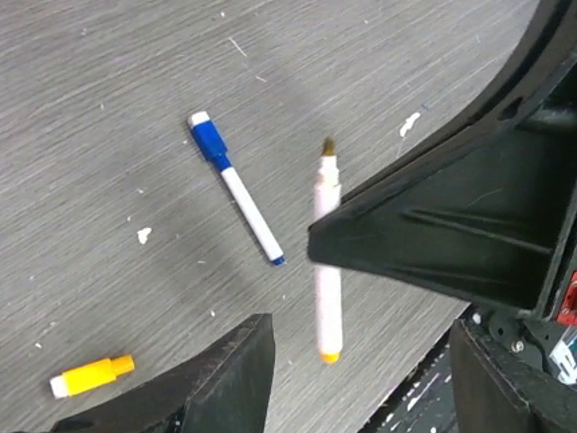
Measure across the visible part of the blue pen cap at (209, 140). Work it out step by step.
Real size ≈ 3.8 cm
Endpoints: (194, 114), (225, 167)
Size in the image = √((225 − 194)² + (167 − 114)²) = 61 px
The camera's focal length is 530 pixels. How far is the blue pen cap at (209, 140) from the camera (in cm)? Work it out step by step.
Depth = focal length × real size / size in the image = 530 × 3.8 / 61 = 33.0 cm
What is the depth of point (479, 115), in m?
0.173
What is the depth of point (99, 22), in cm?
32.3
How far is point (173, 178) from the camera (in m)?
0.331
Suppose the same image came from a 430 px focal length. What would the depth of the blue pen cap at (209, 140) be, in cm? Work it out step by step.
Depth = focal length × real size / size in the image = 430 × 3.8 / 61 = 26.8 cm
